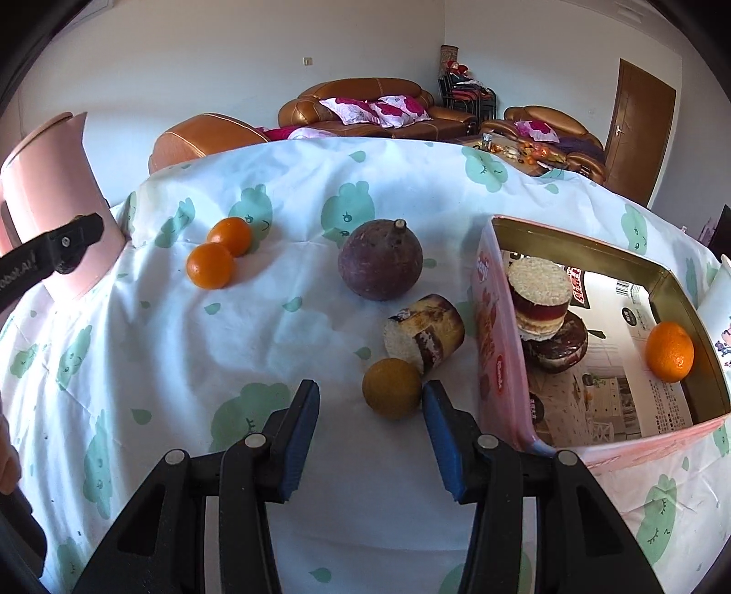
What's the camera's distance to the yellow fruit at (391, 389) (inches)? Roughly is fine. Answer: That's 4 in.
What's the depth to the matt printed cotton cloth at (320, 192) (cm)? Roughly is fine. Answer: The depth is 21 cm.
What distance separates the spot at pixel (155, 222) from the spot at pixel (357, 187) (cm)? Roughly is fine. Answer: Around 23 cm.
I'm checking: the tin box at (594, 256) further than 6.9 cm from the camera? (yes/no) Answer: Yes
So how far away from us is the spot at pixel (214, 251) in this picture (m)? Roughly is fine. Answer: Depth: 0.17 m.
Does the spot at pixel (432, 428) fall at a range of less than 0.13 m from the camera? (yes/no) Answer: Yes
